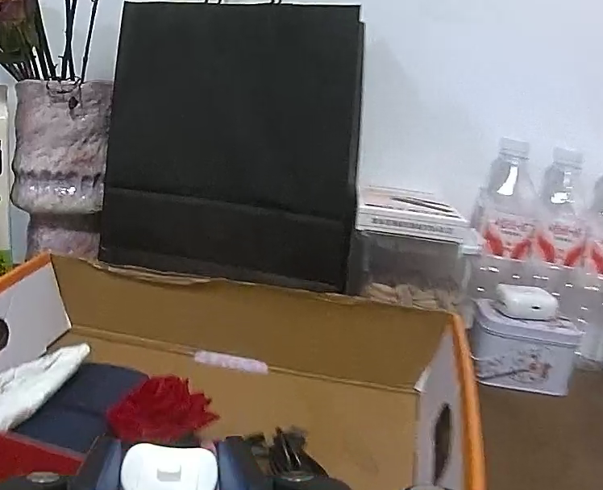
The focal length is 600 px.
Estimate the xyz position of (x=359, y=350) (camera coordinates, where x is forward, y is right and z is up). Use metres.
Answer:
(0.439, 0.044, -0.076)

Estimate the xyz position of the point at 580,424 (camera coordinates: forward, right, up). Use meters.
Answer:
(0.477, 0.254, -0.148)

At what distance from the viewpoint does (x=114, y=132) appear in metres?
0.589

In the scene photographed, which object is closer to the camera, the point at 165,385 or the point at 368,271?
the point at 165,385

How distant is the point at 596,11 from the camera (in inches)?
22.86

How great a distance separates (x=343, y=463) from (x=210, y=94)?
0.369 meters

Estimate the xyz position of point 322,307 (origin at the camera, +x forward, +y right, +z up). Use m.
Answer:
(0.434, 0.015, -0.045)

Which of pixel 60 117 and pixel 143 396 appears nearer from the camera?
pixel 143 396

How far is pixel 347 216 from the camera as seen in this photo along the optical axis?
556mm

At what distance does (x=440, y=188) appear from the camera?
25.76 inches

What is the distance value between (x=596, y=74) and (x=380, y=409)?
0.449 m

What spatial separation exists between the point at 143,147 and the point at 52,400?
321mm

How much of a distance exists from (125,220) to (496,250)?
383 mm

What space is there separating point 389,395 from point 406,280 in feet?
0.477

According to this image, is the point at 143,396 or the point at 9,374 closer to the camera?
the point at 143,396

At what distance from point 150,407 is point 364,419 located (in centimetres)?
16.1

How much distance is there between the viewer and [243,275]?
0.586 metres

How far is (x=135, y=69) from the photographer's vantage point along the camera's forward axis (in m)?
0.575

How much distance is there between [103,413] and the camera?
327 millimetres

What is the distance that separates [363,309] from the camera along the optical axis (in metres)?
0.430

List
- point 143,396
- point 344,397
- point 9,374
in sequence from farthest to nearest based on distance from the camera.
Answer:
1. point 344,397
2. point 9,374
3. point 143,396

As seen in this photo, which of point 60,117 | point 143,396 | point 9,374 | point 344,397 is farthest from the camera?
point 60,117

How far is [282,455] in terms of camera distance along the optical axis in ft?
1.039
